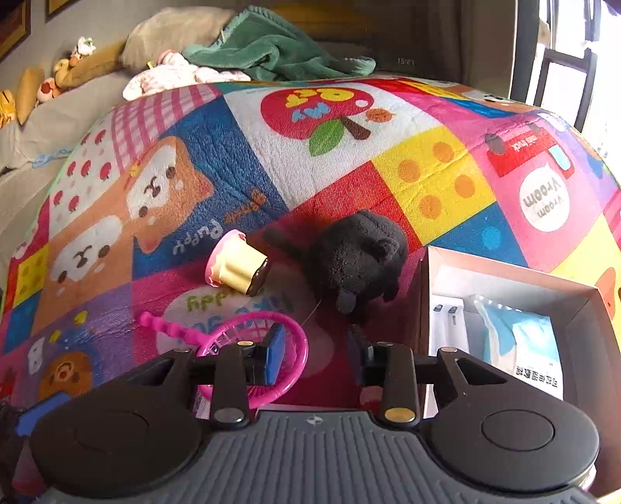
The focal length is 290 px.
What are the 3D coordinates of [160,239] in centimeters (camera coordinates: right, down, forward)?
(-18.4, -2.8, 31.3)

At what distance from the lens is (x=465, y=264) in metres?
0.21

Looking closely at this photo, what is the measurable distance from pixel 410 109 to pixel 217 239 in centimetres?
26.0

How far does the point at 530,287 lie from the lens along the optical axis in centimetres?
20.0

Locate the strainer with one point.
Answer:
(296,354)

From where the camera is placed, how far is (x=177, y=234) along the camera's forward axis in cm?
31.4

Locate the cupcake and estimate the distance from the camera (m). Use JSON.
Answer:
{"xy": [237, 268], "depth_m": 0.236}

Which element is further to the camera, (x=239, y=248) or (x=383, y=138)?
(x=383, y=138)

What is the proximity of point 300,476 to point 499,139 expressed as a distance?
0.35 metres

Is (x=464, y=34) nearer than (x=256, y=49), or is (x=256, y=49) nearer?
(x=464, y=34)

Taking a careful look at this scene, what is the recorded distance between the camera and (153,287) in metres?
0.26

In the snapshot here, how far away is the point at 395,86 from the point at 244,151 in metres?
0.24

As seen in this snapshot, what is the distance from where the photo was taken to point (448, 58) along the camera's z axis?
20.41 inches

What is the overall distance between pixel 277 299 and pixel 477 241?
0.20 metres

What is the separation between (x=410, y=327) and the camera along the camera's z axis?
0.20 metres

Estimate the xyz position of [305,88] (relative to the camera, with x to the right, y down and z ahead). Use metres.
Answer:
(-0.012, -0.226, 0.329)

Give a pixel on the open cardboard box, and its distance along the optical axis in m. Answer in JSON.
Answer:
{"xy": [512, 268], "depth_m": 0.199}

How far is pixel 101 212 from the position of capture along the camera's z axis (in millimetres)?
344

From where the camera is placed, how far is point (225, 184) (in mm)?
313

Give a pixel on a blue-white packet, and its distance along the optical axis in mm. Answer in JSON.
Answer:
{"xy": [520, 341], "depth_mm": 168}

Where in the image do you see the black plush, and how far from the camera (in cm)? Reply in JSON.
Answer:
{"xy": [357, 260], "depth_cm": 21.1}

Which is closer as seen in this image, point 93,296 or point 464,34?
point 93,296

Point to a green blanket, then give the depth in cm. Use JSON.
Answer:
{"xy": [272, 50], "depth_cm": 59.4}
